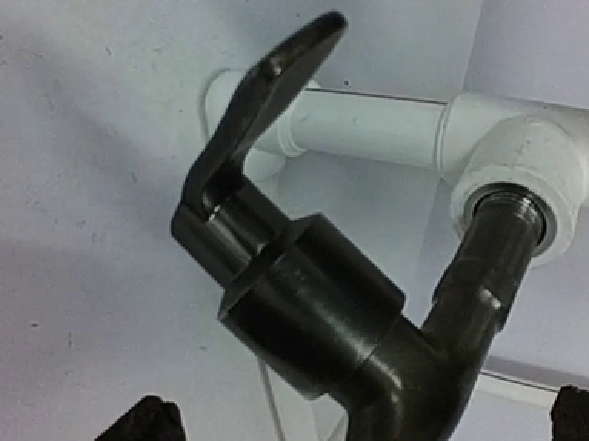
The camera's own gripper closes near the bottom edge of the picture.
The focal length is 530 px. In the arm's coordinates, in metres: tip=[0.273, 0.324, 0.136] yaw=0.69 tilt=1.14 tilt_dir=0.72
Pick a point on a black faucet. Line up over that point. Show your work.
Black faucet: at (329, 306)
Spot straight below the gripper: (375, 425)
Offset right in the picture ≈ 0.010 m, after correcting for the viewing angle (in raw pixels, the point is left of the landing spot)
Offset up in the picture ≈ 0.019 m
Picture right, in the arm's axes = (cos(yaw), sin(yaw)) = (cos(0.69), sin(0.69)) = (0.771, 0.637)
Picture up, in the arm's axes = (-sin(yaw), cos(yaw)) = (-0.637, 0.771)
Move = offset right × picture right + offset up × picture up = 0.010 × (0.771, 0.637) + 0.019 × (-0.637, 0.771) = (-0.004, 0.021) m
New position = tip + move = (0.273, 0.324) + (-0.004, 0.021) = (0.269, 0.345) m
Distance to move = √((-0.004)² + 0.021²) = 0.021 m
Lined up already (within 0.02 m)? 0.021 ≥ 0.02, so no
